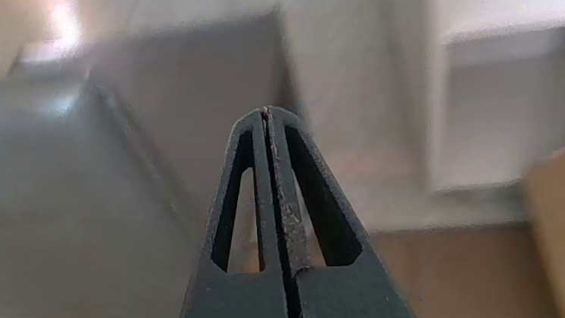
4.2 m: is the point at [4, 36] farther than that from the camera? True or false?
false
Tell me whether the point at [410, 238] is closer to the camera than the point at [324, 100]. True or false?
true
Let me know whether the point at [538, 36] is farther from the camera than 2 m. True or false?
false
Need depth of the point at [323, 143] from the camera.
1.24 m
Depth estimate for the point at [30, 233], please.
0.30 m
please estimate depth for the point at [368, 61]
1.41 m
